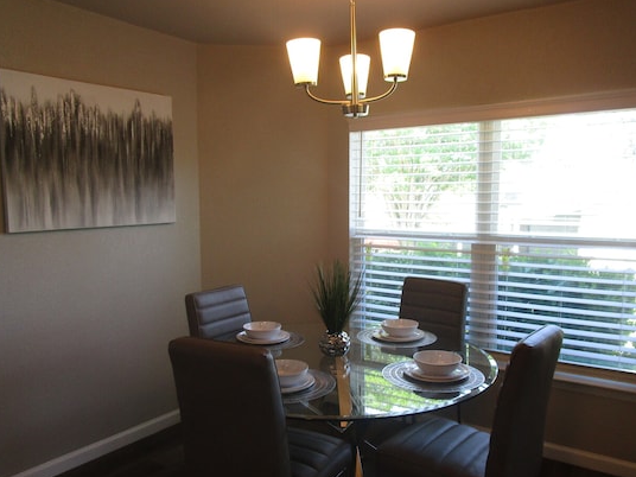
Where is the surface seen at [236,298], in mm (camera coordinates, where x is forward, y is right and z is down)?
(2901, -475, 352)

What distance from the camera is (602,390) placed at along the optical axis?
2.66m

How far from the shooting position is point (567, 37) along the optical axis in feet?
8.79

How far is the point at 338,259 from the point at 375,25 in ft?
5.07

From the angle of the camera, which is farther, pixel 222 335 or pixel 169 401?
pixel 169 401

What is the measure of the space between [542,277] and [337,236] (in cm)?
139

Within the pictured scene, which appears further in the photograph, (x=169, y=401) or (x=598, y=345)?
(x=169, y=401)

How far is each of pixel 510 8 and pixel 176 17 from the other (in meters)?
1.90

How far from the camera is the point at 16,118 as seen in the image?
8.43 feet

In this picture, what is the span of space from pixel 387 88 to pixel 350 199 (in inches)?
30.8

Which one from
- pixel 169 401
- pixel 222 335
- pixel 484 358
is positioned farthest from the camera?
pixel 169 401

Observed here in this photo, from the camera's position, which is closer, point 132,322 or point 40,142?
point 40,142

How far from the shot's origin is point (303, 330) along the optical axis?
276cm

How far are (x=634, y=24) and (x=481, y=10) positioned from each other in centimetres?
77

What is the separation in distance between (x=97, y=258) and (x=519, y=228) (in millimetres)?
2493

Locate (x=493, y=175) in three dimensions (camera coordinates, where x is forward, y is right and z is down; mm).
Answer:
(2962, 1049, -379)

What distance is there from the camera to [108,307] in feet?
9.95

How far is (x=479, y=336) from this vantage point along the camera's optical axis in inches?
121

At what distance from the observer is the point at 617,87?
255cm

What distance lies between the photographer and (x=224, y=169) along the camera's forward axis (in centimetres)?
355

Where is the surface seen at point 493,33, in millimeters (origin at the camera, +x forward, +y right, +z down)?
(2897, 1016, -1186)

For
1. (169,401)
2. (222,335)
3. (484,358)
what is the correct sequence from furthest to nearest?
1. (169,401)
2. (222,335)
3. (484,358)

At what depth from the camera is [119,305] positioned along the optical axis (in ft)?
10.1
